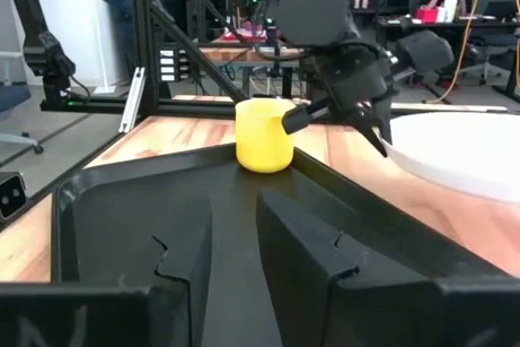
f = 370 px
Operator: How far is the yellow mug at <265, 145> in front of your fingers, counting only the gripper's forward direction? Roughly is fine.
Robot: 0.38 metres
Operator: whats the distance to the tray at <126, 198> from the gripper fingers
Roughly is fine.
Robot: 0.38 metres
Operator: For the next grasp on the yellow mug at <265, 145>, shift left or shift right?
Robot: right
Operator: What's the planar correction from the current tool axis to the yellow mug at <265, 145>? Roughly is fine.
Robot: right: 0.07 metres, down: 0.12 metres
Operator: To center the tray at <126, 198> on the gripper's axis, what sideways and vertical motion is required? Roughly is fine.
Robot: left: 0.12 metres, down: 0.17 metres
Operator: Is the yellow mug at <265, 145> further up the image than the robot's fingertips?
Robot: yes
